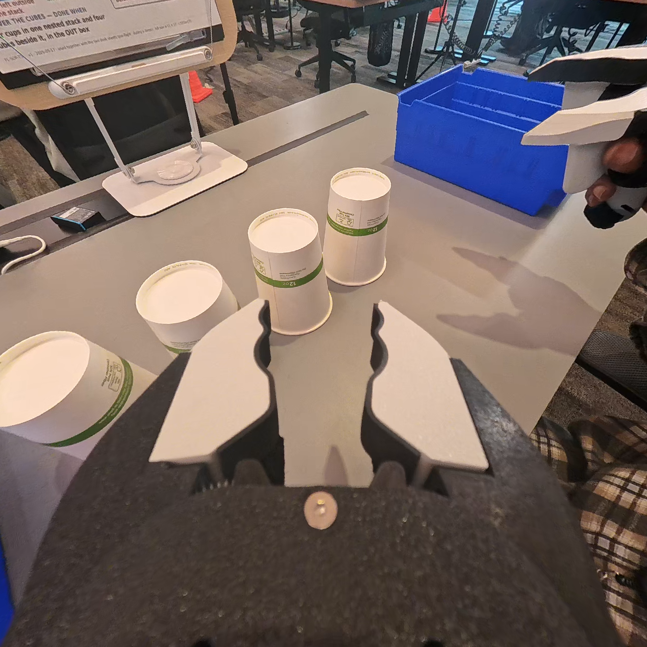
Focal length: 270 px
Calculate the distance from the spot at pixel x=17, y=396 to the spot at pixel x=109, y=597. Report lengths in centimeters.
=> Roughly 19.2 centimeters
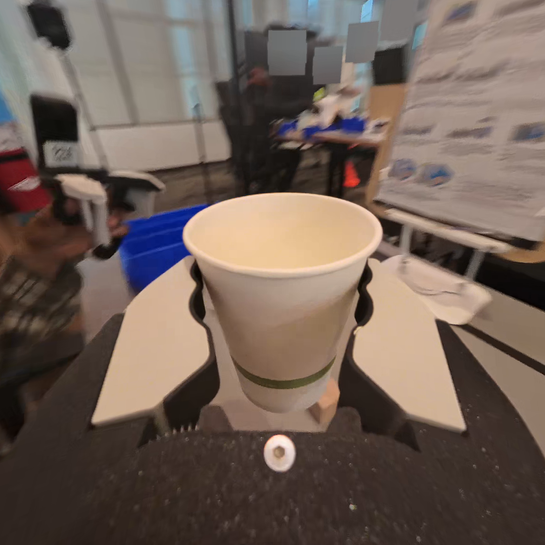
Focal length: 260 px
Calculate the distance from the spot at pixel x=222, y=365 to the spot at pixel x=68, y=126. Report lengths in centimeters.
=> Roughly 39.3 centimeters
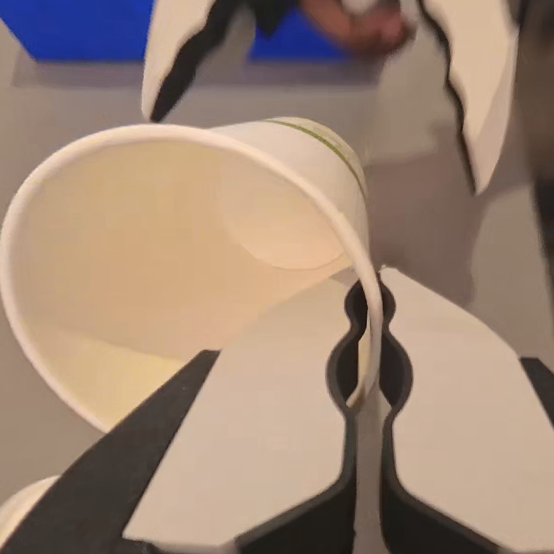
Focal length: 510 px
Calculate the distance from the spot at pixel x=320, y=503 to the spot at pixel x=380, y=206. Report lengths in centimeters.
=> Roughly 33.6 centimeters
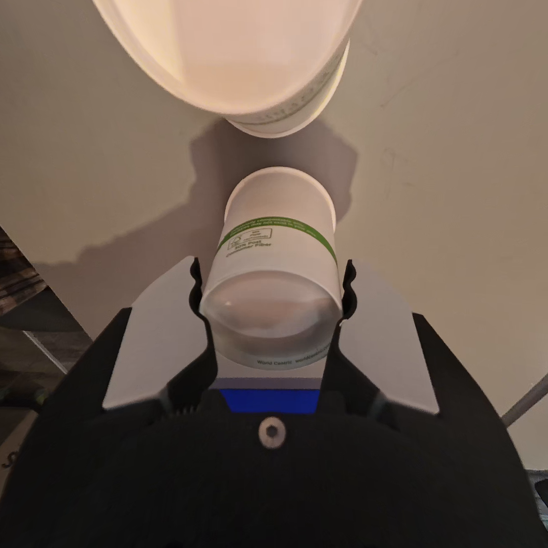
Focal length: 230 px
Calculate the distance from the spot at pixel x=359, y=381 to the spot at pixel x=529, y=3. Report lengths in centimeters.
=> Roughly 20.4 centimeters
